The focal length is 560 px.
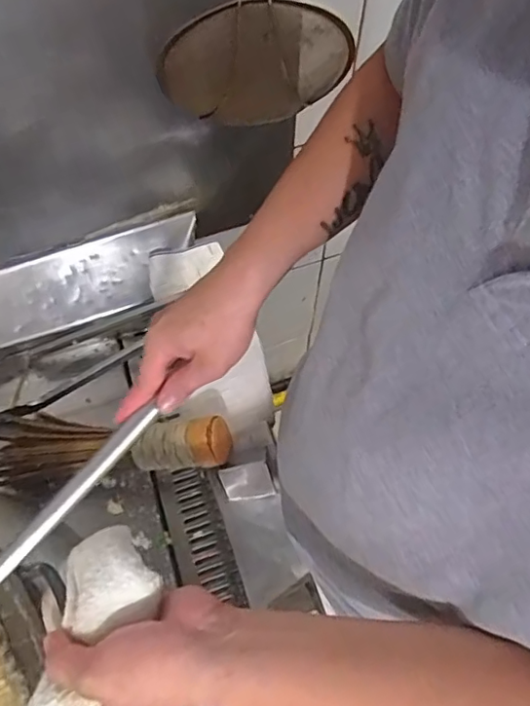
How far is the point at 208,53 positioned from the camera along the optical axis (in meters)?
0.489

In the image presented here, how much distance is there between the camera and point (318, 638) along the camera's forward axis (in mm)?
344

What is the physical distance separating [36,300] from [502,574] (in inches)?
24.81

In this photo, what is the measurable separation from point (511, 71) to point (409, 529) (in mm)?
253

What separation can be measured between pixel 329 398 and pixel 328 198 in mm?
159

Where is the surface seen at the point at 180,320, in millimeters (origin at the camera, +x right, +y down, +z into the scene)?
(-67, -26, 446)

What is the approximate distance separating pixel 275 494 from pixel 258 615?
25.5cm

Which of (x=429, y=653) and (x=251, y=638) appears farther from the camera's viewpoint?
(x=251, y=638)

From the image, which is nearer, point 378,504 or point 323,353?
point 378,504

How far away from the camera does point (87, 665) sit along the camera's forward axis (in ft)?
1.202

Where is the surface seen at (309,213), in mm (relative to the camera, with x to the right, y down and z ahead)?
(35, -111, 437)

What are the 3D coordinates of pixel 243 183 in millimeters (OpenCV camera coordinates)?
(-30, -230, 744)

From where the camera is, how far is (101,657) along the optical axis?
1.194 feet

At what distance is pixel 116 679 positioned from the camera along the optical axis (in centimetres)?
35.6

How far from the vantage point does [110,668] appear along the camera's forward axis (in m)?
0.357

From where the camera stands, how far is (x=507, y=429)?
25.4 centimetres

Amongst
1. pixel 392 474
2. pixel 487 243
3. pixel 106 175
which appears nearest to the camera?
pixel 487 243

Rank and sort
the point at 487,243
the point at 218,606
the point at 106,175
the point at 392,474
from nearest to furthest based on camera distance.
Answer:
the point at 487,243
the point at 392,474
the point at 218,606
the point at 106,175

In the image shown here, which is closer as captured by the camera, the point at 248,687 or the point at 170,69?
the point at 248,687

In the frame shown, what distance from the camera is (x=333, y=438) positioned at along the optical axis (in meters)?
0.385

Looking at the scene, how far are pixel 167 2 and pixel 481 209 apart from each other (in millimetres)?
421

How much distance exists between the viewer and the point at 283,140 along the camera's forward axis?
0.712 metres
